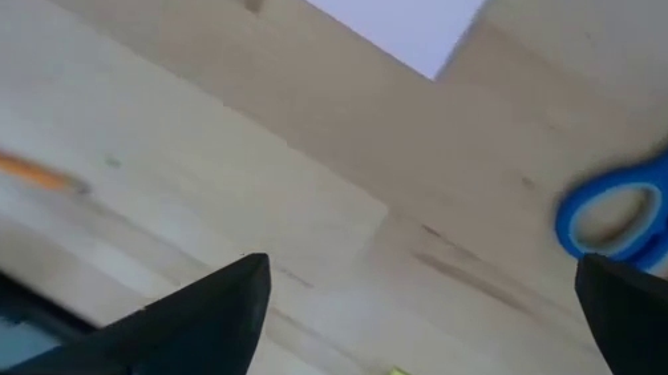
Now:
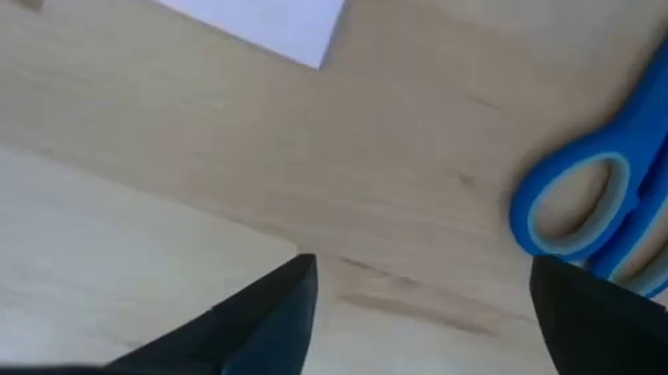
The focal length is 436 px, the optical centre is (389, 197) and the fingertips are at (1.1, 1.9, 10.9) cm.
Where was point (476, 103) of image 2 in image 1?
[547, 126]
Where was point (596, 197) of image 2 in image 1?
[632, 217]
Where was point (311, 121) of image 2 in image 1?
[419, 119]
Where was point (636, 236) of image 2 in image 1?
[659, 256]
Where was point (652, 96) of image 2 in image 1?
out of view
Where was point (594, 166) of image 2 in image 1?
[634, 192]
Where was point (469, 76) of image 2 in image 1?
[546, 106]
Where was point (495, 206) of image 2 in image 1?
[547, 208]
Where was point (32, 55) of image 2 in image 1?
[247, 42]
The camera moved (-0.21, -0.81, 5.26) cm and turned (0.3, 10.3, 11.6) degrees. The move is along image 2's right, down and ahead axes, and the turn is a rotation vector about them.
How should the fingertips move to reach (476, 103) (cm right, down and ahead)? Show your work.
In image 1: (547, 126)
Lens distortion: small
Without the rotation = (547, 126) rotated by (-0.3, -10.3, -11.6) degrees = (447, 110)
Shift in x = 447 - 476 = -29 px
Pixels from centre = 447 - 389 = 58 px
Depth = (focal length * move right - pixels from centre * move ahead) / shift = (436 * (-0.21) - 58 * 5.26) / (-29) = (-91.56 - 305.08) / (-29) = -396.64 / (-29) = 13.7 cm
Right of the camera = (x - centre x) * depth / focal length = (476 - 389) * 13.7 / 436 = 2.7 cm
Down from the camera = (y - centre y) * depth / focal length = (103 - 197) * 13.7 / 436 = -3.0 cm
From the fingertips = (right, down, depth) - fingertips = (2.7, -3.0, 13.7) - (1.1, 1.9, 10.9) = (1.6, -4.9, 2.8) cm
Is that point where the fingertips would close? no
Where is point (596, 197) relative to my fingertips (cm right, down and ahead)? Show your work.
In image 1: (632, 217)
Lens distortion: small
Without the rotation = (632, 217) rotated by (-0.3, -10.3, -11.6) degrees = (538, 180)
Shift in x = 538 - 596 = -58 px
Pixels from centre = 538 - 389 = 149 px
Depth = (focal length * move right - pixels from centre * move ahead) / shift = (436 * (-0.21) - 149 * 5.26) / (-58) = (-91.56 - 783.74) / (-58) = -875.3 / (-58) = 15.1 cm
Right of the camera = (x - centre x) * depth / focal length = (596 - 389) * 15.1 / 436 = 7.2 cm
Down from the camera = (y - centre y) * depth / focal length = (197 - 197) * 15.1 / 436 = 0.0 cm
From the fingertips = (right, down, depth) - fingertips = (7.2, 0.0, 15.1) - (1.1, 1.9, 10.9) = (6.1, -1.9, 4.2) cm
Is that point where the fingertips would close? no
